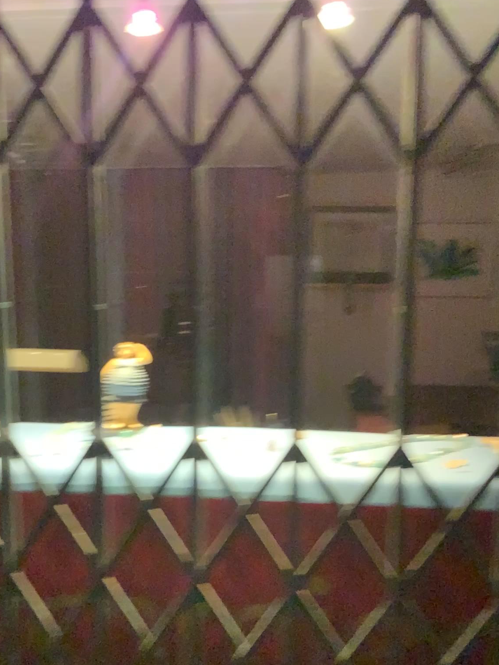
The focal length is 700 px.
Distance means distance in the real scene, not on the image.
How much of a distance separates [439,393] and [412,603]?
2705 millimetres

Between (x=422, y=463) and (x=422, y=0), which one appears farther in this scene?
(x=422, y=0)

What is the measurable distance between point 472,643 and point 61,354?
12.0 feet

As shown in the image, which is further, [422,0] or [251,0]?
[251,0]

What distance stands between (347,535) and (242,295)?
3.30 meters

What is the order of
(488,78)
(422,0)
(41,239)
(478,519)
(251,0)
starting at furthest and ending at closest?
(41,239), (488,78), (251,0), (422,0), (478,519)

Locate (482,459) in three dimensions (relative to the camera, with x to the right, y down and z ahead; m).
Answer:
(0.39, 0.22, 1.19)

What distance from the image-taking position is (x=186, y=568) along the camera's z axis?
3.68 ft

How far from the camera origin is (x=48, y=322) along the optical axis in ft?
14.3

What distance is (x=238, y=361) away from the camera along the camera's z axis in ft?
14.4

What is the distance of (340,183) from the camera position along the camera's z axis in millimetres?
4645

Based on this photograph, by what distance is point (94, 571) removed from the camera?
3.81ft

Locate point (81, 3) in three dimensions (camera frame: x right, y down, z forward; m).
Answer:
(-0.27, -0.53, 1.13)

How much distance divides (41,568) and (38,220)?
343 cm

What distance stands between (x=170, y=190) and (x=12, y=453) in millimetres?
3313

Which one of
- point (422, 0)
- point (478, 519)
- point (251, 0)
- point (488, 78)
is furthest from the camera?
point (488, 78)

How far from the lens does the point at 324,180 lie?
4660mm

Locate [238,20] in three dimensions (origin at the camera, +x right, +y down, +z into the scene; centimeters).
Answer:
(-3, -78, 176)

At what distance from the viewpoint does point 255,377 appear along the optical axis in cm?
449

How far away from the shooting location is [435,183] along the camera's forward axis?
4.57 metres

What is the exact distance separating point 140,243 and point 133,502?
3322mm

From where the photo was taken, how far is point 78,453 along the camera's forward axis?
1200 mm
